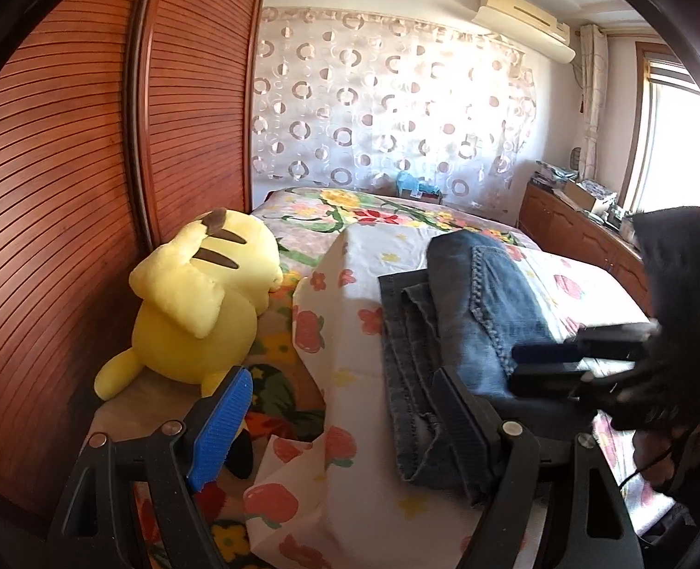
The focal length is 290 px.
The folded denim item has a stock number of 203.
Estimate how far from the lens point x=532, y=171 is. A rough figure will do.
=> 6ft
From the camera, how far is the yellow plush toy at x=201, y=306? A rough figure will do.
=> 1ft
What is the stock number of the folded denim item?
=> The stock number of the folded denim item is 203.
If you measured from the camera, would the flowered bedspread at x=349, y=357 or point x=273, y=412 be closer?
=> The flowered bedspread at x=349, y=357
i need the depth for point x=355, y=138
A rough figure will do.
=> 6ft
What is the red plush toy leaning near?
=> The plush toy is yellow, not red; it's near the reddish-brown slatted doors.
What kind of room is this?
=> A bedroom.
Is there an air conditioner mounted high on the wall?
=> Yes, there is an air conditioner near the ceiling.
